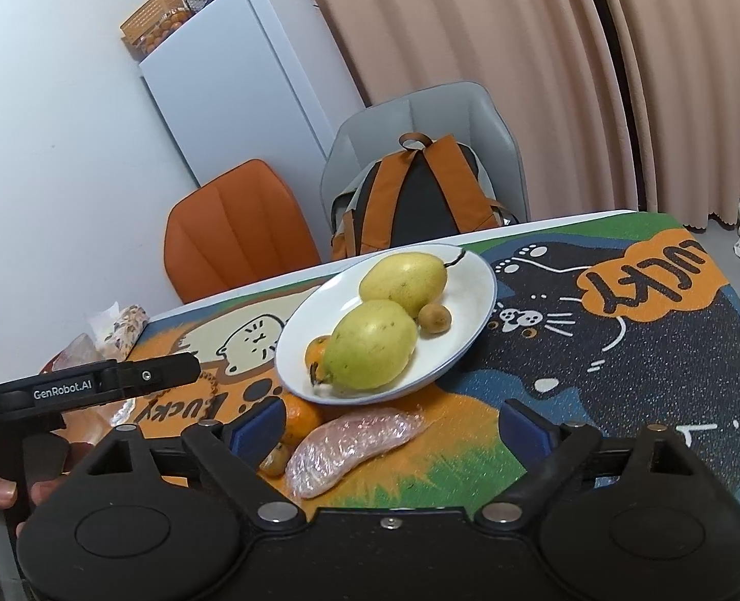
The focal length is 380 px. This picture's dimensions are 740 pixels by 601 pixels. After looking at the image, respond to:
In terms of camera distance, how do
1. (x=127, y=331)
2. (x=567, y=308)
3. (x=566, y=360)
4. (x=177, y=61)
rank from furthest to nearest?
(x=177, y=61), (x=127, y=331), (x=567, y=308), (x=566, y=360)

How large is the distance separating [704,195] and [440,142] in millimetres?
1346

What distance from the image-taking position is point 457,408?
26.1cm

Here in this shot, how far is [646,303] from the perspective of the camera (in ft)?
0.83

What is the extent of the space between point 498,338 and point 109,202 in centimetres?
111.2

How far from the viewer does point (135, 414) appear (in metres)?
0.44

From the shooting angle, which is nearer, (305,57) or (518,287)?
(518,287)

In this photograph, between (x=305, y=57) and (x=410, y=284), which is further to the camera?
(x=305, y=57)

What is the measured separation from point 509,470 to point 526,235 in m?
0.29

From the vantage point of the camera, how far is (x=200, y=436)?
84 mm

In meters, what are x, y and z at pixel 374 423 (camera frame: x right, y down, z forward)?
(0.003, 0.086, 0.258)

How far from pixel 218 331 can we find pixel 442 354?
0.37 meters

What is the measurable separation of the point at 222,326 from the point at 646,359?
52.7 cm

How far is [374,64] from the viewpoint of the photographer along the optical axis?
1.25 meters

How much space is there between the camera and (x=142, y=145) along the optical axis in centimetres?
102.4

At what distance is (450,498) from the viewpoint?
206 mm

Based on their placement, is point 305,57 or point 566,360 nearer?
point 566,360

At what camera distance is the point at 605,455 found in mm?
76

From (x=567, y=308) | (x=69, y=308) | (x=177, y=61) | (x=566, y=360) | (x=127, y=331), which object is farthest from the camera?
(x=177, y=61)

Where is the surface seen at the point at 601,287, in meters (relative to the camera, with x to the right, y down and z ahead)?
(0.202, -0.013, 0.291)

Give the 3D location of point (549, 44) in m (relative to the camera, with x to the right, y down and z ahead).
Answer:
(0.619, -0.918, 1.021)

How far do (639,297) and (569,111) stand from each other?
1.26 metres

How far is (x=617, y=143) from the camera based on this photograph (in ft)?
3.72
